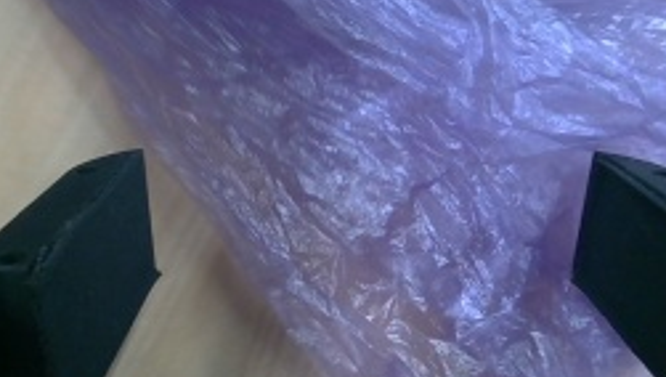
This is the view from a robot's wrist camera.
Question: distance camera the point at 144,67
Give it in millimetres. Tell me briefly.
Answer: About 135 mm.

Question: Estimate how far from the lens the point at 184,147 is. Give it in millimetres. Tell me briefly.
Answer: Roughly 124 mm from the viewpoint.

Question: distance camera the point at 54,88
Give it in millimetres. Tell me briefly.
Answer: 137 mm, roughly.

Question: how far is it the point at 619,41 to the point at 184,147
Give it in millimetres. Tell me briefly.
Answer: Somewhere around 105 mm.

